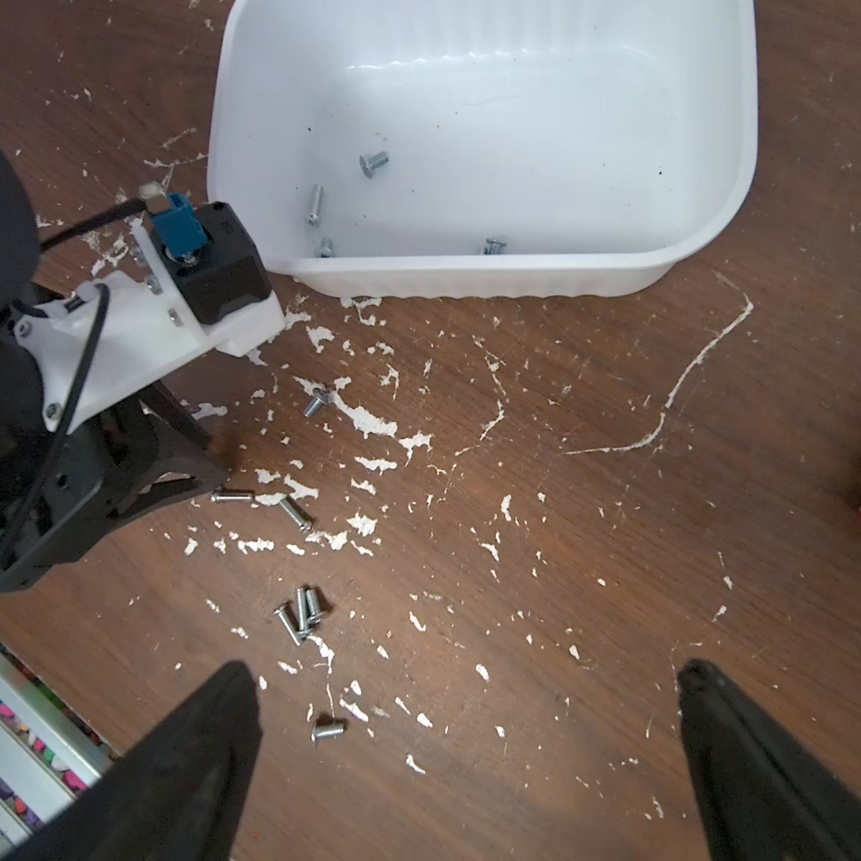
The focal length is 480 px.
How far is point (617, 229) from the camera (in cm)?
26.3
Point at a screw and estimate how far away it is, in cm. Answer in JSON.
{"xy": [323, 730], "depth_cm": 25.0}
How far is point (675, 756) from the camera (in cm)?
23.0
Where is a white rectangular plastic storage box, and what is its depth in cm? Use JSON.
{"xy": [562, 120], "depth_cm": 27.4}
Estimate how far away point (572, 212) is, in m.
0.268
